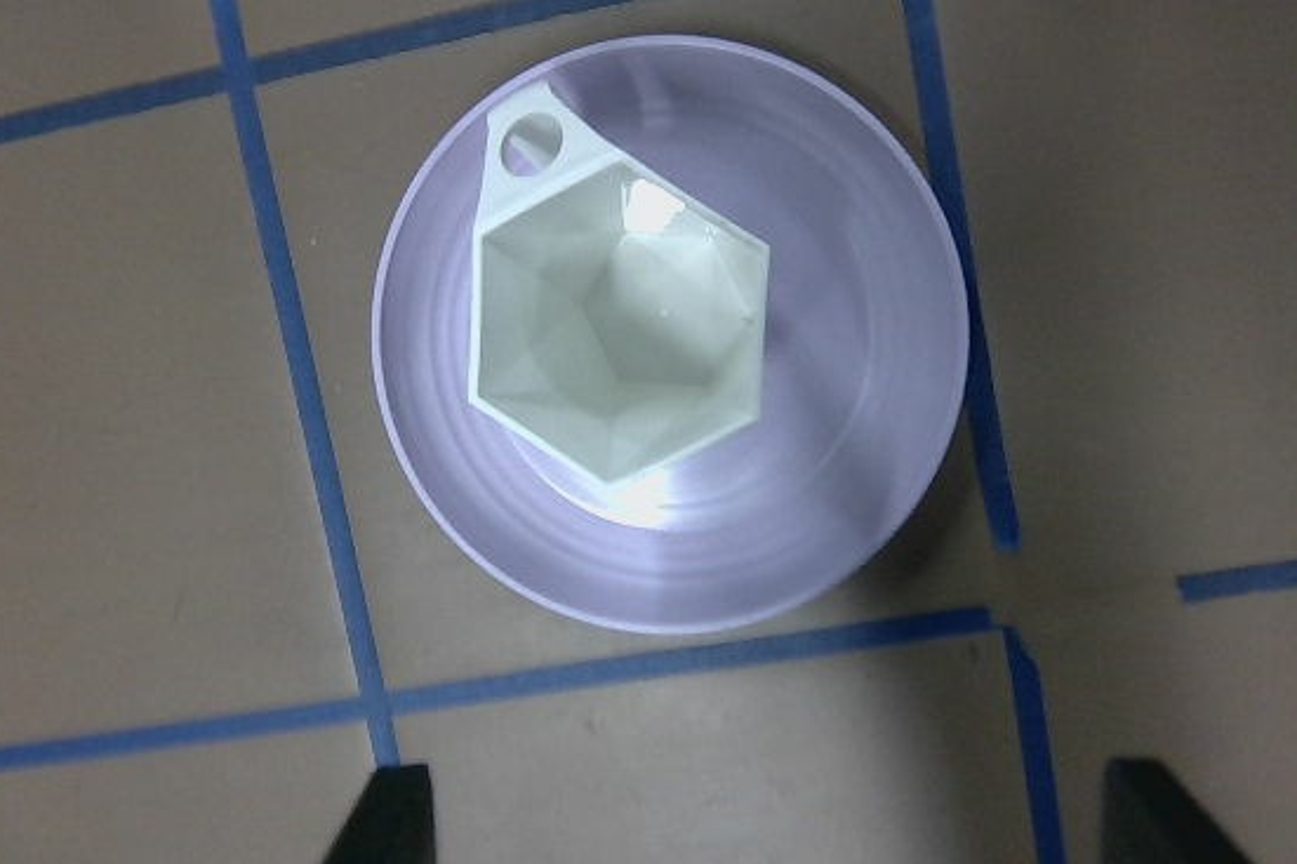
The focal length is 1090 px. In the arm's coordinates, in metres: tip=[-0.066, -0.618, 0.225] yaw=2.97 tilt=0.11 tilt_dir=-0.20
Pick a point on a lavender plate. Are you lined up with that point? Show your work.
Lavender plate: at (763, 519)
Spot straight below the gripper: (796, 478)
Offset right in the image ≈ -0.012 m
Offset up in the image ≈ -0.015 m
Image right, in the arm's axes = (cos(yaw), sin(yaw)) = (cos(2.97), sin(2.97)) = (-0.985, 0.171)
Image up, in the arm's axes = (-sin(yaw), cos(yaw)) = (-0.171, -0.985)
Move = offset right · image right + offset up · image up = -0.012 · (-0.985, 0.171) + (-0.015) · (-0.171, -0.985) = (0.014, 0.013) m
Goal = tip + move = (-0.066, -0.618) + (0.014, 0.013) = (-0.052, -0.605) m
Length of the move = √(0.014² + 0.013²) = 0.019 m
Lined up (within 0.02 m)? 0.019 < 0.02, so yes
